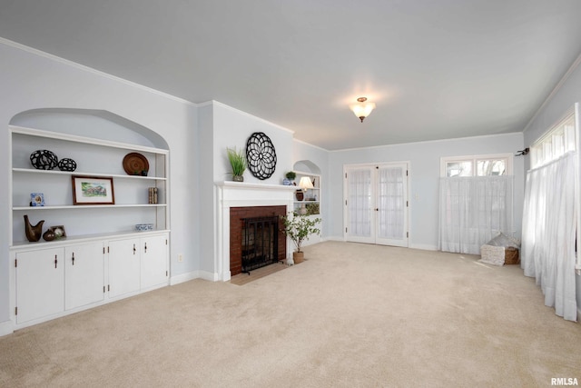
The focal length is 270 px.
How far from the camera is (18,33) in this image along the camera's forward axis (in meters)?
2.37

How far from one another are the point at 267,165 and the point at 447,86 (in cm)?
297

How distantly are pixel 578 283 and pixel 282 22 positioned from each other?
152 inches

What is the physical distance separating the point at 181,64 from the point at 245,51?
2.57 ft

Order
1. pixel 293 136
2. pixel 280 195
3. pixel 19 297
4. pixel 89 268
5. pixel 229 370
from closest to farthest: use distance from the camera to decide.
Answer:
pixel 229 370
pixel 19 297
pixel 89 268
pixel 280 195
pixel 293 136

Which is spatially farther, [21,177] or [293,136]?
[293,136]

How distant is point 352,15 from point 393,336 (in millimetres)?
2705

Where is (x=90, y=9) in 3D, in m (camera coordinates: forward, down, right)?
(2.05, -1.38, -1.50)

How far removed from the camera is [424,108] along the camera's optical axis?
13.9 ft

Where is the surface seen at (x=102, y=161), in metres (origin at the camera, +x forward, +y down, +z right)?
(3.46, -0.41, -2.37)

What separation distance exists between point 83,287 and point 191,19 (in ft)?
9.66

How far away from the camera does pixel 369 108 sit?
12.4 ft

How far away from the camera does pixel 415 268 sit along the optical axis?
4820mm

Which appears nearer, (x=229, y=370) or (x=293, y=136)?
(x=229, y=370)

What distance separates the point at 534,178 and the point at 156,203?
18.7ft

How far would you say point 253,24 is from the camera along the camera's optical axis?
7.27 ft

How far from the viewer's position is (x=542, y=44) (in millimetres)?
2475

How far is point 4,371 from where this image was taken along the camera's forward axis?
6.47ft

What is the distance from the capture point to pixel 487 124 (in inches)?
203

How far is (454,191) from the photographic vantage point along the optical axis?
622cm

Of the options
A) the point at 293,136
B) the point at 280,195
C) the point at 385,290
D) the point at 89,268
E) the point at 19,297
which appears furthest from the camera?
the point at 293,136

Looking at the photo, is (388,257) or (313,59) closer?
(313,59)

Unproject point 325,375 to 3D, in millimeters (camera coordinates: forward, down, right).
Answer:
(1930, 1278, 246)
